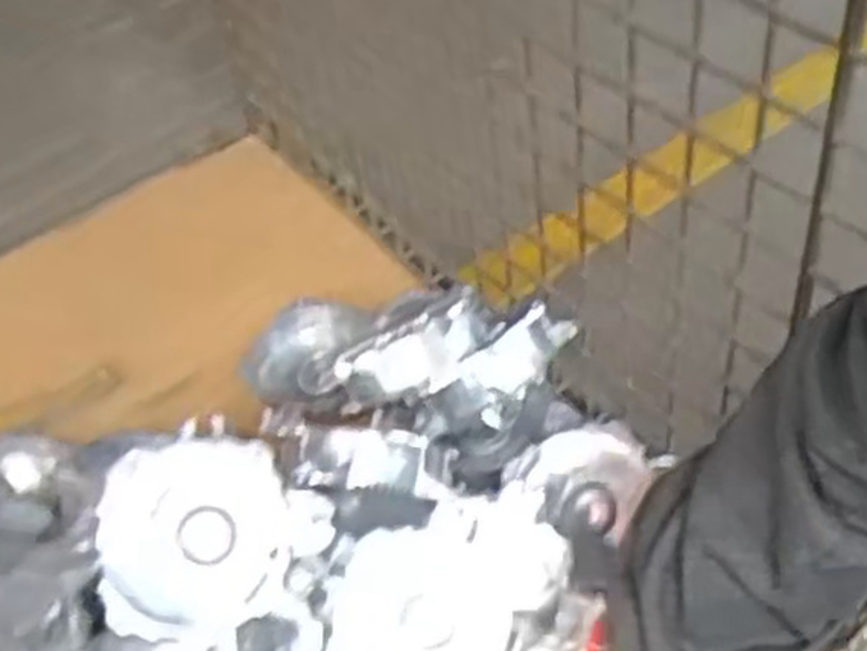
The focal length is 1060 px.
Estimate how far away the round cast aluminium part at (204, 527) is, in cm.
72.5
